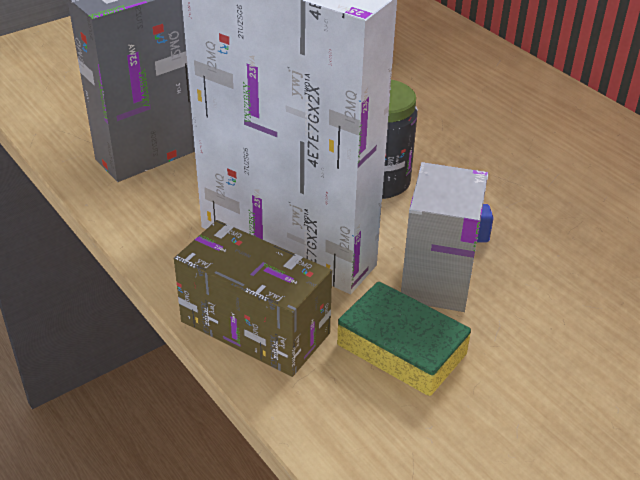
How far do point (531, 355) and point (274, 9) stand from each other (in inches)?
15.72

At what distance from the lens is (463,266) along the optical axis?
2.907 feet

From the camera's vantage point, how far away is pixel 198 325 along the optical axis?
894 millimetres

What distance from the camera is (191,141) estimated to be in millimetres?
1111

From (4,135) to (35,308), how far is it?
1.883 feet

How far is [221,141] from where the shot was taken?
3.016ft

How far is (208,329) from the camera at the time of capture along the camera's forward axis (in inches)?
34.99

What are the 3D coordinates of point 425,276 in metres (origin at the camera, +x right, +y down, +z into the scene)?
(0.103, 0.036, 0.906)

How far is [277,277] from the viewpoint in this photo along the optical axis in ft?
2.737

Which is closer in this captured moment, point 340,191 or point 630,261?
point 340,191

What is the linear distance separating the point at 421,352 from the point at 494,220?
25.5cm

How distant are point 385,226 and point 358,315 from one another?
0.179m

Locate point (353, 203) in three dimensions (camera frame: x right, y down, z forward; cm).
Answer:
(3.1, -3.4, 86.5)

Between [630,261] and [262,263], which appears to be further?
[630,261]

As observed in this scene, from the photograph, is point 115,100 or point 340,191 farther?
point 115,100

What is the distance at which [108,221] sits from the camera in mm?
1023

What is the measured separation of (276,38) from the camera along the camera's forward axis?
0.804 meters

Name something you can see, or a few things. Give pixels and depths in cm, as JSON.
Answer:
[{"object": "box", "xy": [254, 296], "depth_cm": 81.8}]
